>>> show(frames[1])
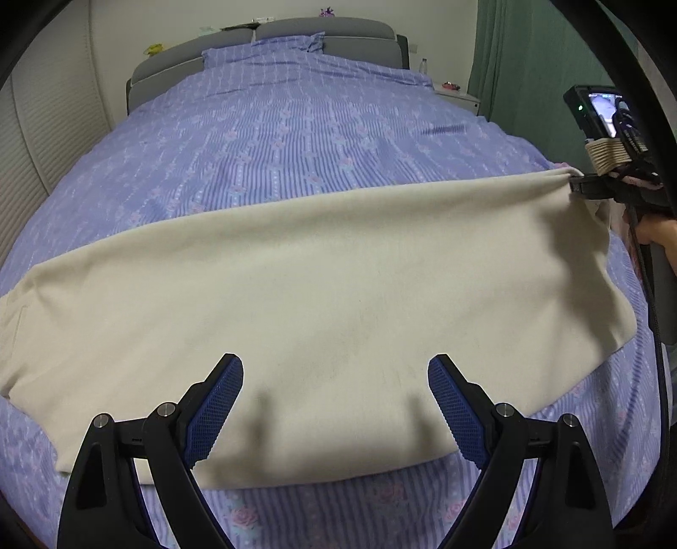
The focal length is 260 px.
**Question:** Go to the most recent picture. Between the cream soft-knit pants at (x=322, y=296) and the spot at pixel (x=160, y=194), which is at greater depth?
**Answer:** the spot at pixel (x=160, y=194)

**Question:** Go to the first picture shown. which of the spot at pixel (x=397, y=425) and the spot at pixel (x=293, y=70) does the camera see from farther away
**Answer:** the spot at pixel (x=293, y=70)

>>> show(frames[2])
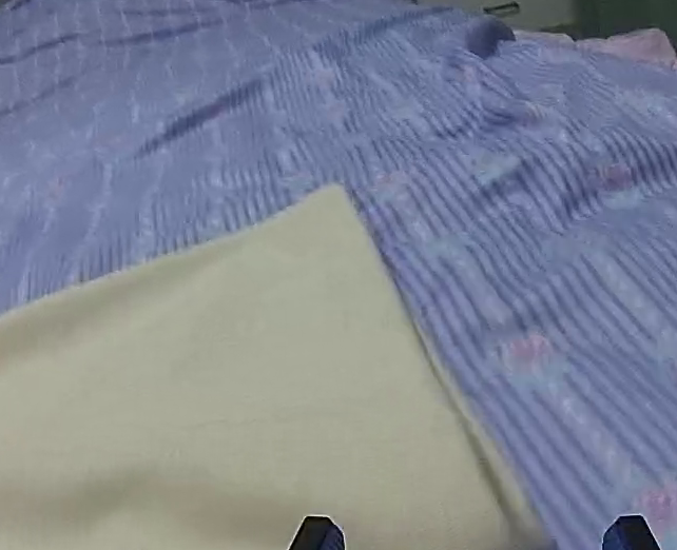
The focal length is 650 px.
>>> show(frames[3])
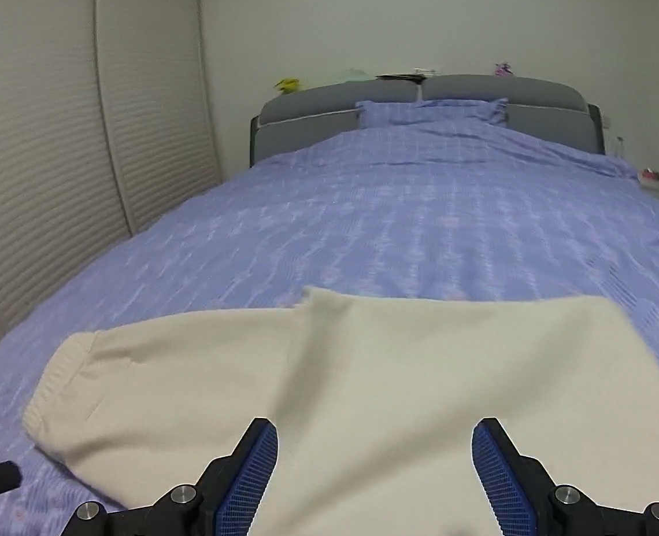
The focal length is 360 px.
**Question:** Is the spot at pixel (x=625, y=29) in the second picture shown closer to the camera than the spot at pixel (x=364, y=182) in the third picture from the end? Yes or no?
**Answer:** no

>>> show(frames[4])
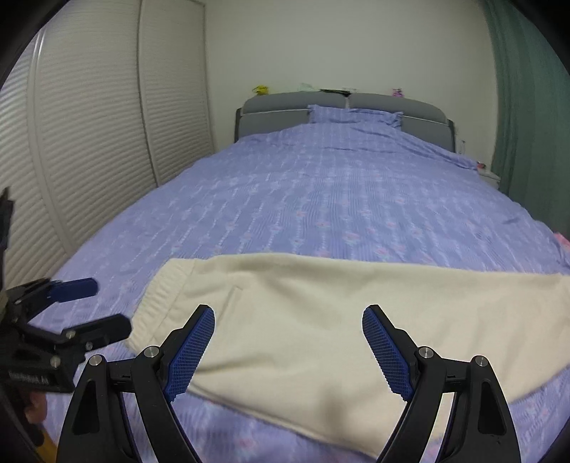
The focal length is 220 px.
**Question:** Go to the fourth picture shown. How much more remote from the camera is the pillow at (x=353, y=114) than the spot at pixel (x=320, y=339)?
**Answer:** around 114.7 centimeters

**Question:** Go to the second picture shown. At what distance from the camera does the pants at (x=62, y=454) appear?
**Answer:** around 24.9 centimeters

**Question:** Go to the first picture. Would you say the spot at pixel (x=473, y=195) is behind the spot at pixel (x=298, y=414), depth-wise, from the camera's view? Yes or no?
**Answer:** yes

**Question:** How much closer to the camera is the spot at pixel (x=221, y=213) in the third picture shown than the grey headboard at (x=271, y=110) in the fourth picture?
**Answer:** 67.0 centimeters

